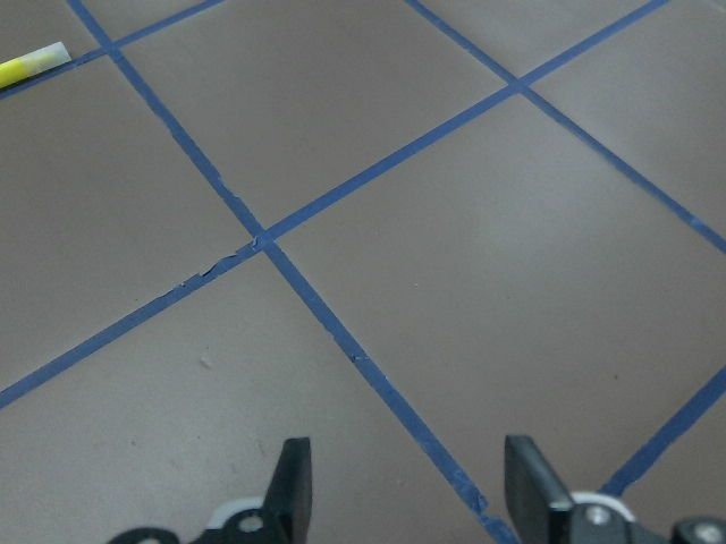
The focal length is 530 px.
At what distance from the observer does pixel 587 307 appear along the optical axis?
32.7cm

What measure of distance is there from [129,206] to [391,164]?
0.607ft

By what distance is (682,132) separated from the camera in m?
0.40

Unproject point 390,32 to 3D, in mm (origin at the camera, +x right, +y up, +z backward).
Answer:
(21, 207, -451)

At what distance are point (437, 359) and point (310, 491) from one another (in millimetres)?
167

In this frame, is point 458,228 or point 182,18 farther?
point 182,18

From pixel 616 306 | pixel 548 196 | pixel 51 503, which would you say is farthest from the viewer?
pixel 548 196

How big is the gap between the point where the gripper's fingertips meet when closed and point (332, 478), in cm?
13.3

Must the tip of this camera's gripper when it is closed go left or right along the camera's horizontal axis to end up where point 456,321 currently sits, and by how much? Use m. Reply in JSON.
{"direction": "right", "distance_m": 0.043}

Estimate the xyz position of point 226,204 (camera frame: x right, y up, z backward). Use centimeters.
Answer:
(-9.7, 4.8, -36.4)

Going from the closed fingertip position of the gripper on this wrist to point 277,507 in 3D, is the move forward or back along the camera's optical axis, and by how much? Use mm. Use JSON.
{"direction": "back", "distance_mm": 43}

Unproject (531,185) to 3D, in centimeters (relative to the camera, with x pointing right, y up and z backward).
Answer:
(11.7, 6.3, -37.3)

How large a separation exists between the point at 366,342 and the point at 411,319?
31 millimetres

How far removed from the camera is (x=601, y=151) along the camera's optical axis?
0.39 metres

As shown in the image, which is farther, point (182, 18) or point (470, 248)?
point (182, 18)

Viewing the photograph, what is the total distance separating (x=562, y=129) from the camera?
0.40 m

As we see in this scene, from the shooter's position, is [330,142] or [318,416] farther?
[330,142]

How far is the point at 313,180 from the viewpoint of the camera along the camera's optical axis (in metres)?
0.37

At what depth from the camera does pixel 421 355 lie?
0.31 m

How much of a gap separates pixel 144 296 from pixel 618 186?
33.0cm

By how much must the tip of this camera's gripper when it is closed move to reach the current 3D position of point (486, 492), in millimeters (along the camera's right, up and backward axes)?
(50, -57, -115)

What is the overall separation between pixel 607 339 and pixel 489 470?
11.0 cm

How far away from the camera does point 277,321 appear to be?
322 millimetres

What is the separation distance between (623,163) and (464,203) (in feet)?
0.41

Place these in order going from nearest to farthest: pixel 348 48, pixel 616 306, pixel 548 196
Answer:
pixel 616 306 < pixel 548 196 < pixel 348 48

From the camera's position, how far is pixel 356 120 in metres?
0.40

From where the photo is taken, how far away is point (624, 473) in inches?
11.04
